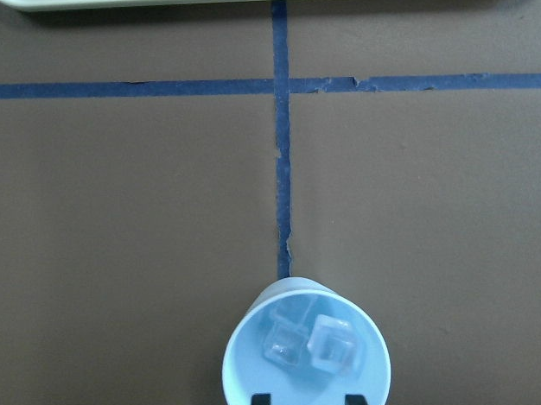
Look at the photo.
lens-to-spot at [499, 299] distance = 0.26 meters
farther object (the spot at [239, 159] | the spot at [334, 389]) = the spot at [239, 159]
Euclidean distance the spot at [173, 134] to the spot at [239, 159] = 0.05 meters
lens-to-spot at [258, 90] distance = 0.26 meters
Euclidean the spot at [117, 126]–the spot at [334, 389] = 0.21 meters
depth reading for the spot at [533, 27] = 0.26 meters
